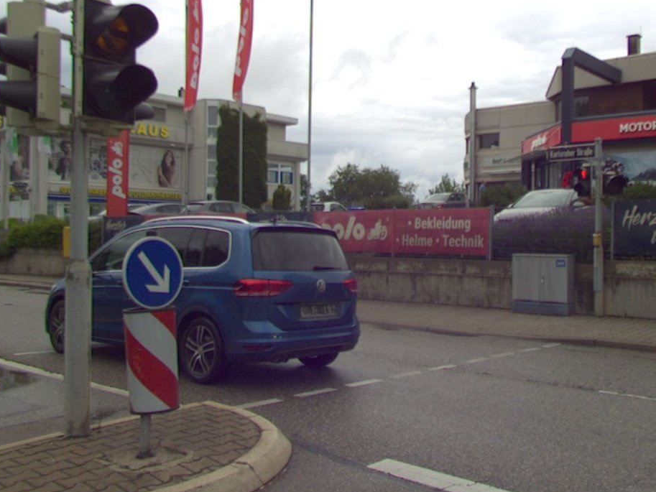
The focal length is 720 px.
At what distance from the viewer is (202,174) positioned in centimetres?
6001

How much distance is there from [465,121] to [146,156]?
90.0ft

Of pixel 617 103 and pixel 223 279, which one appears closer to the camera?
pixel 223 279

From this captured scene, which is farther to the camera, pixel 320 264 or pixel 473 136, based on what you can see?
pixel 473 136

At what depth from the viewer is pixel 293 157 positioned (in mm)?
69285

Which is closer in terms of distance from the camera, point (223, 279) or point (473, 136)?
point (223, 279)

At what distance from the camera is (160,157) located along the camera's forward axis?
5960 centimetres

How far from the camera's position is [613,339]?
34.0 ft

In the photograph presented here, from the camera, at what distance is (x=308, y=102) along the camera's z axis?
61.3 feet

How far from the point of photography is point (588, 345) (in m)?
10.3

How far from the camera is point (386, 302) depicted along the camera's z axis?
6.79m

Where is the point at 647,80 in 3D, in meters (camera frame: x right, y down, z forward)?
(15.23, -7.66, 32.95)

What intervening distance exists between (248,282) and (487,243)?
28.4 feet

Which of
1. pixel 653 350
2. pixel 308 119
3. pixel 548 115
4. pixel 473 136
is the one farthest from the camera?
pixel 473 136

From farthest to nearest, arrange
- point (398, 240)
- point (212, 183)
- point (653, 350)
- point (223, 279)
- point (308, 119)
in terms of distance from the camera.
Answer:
point (212, 183)
point (308, 119)
point (398, 240)
point (653, 350)
point (223, 279)

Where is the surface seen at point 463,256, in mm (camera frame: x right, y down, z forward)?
(2816, 213, 14687)

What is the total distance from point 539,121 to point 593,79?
4.73m

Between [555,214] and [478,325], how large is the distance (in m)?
3.06

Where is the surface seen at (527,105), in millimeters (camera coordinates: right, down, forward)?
(11299, -7697, 39635)

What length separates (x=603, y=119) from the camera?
2886cm

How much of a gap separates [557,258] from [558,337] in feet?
7.19

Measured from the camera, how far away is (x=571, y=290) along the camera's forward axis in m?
12.6

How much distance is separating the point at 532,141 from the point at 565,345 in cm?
2533
